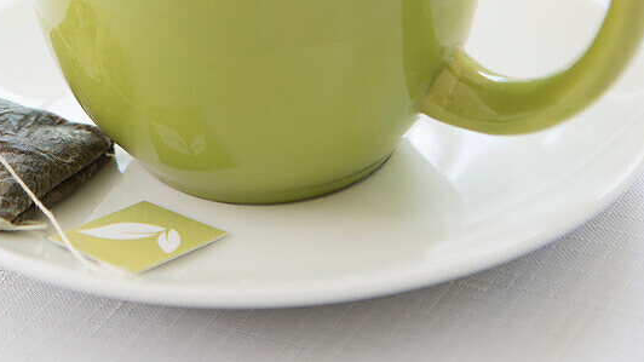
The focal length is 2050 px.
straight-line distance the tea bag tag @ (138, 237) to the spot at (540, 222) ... 7cm
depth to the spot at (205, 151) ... 38cm
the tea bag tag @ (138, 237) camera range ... 38cm
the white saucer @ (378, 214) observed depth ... 38cm
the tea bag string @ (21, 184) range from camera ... 38cm
